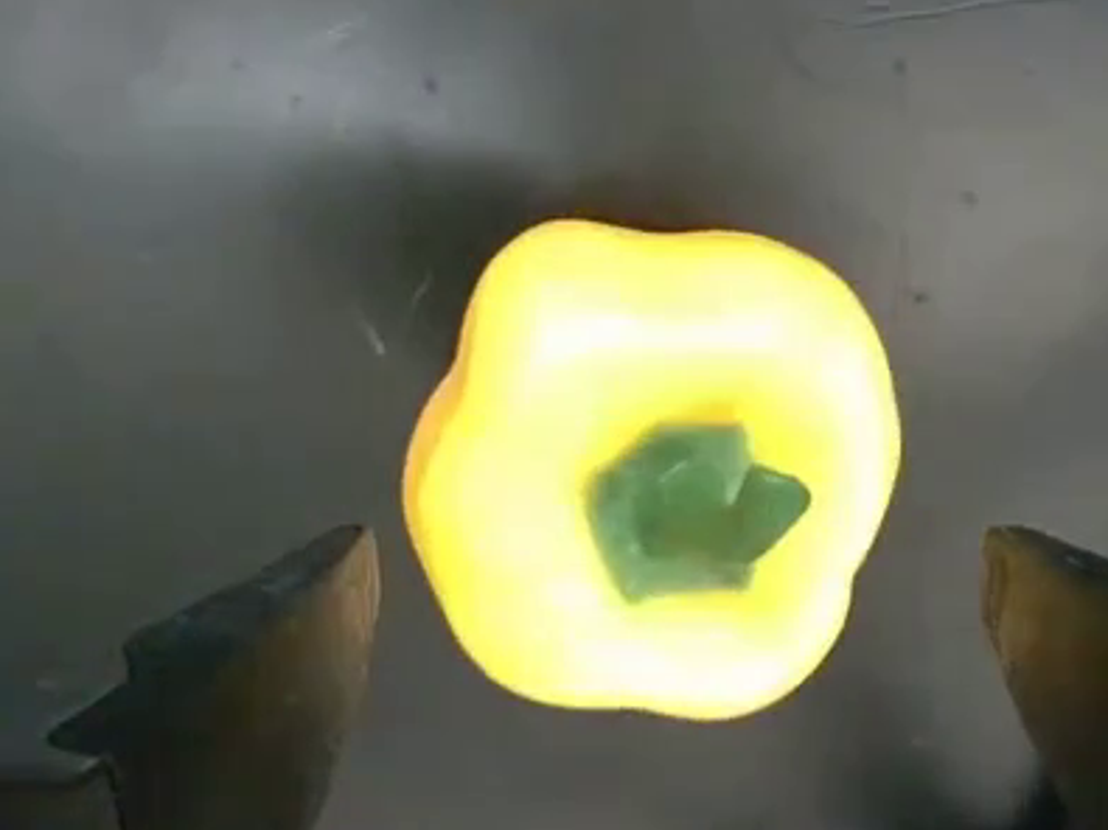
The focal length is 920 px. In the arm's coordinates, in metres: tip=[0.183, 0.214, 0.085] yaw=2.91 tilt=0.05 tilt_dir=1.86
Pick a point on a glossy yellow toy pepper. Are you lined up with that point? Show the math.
Glossy yellow toy pepper: at (654, 469)
Where the gripper would land: (690, 504)
Gap right in the picture ≈ -0.005 m
Gap up in the picture ≈ 0.004 m
Picture right, in the arm's axes = (cos(yaw), sin(yaw)) = (cos(2.91), sin(2.91)) = (-0.973, 0.230)
Picture up, in the arm's axes = (-sin(yaw), cos(yaw)) = (-0.230, -0.973)
Move = gap right × picture right + gap up × picture up = -0.005 × (-0.973, 0.230) + 0.004 × (-0.230, -0.973) = (0.004, -0.005) m
New position = tip + move = (0.183, 0.214) + (0.004, -0.005) = (0.187, 0.209) m
Distance to move = √(0.004² + (-0.005)²) = 0.006 m
Lined up (within 0.02 m)? 0.006 < 0.02, so yes
